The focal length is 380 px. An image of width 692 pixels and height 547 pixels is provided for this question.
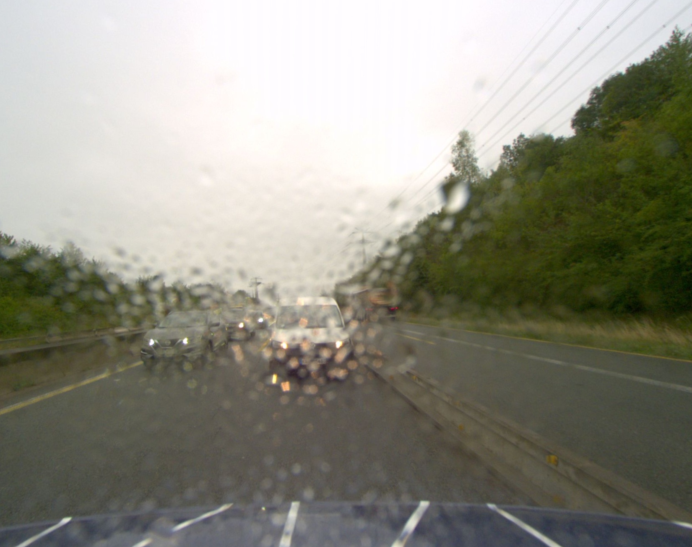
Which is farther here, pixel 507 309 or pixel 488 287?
pixel 488 287

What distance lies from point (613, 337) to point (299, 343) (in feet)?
36.8

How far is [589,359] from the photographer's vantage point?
10888mm

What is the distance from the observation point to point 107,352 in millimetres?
11092

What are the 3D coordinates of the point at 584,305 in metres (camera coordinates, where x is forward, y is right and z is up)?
(17.16, 9.59, -1.43)

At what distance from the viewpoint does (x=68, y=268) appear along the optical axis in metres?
49.1

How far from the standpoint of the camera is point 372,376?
8.46 metres

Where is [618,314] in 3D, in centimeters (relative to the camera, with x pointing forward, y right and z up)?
(1681, 1069, -175)

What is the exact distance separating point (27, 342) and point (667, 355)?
137 ft

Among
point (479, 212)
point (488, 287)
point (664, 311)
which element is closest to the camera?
point (664, 311)

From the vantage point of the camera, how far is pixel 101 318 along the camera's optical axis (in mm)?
53408

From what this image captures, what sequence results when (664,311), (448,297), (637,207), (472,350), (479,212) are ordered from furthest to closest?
(479,212), (448,297), (637,207), (664,311), (472,350)

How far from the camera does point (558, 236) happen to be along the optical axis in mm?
21186

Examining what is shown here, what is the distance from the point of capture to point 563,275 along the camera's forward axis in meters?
18.9

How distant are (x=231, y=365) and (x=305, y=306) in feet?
10.9

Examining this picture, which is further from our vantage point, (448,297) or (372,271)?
(372,271)

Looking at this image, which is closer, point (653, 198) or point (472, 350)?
point (472, 350)

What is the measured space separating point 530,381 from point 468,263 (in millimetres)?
23928

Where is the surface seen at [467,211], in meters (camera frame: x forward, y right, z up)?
(42.57, 12.12, 6.22)

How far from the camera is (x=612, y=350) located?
12421mm

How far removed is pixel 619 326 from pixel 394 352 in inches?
363

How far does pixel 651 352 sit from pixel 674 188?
8.58 metres

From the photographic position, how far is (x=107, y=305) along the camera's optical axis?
191ft
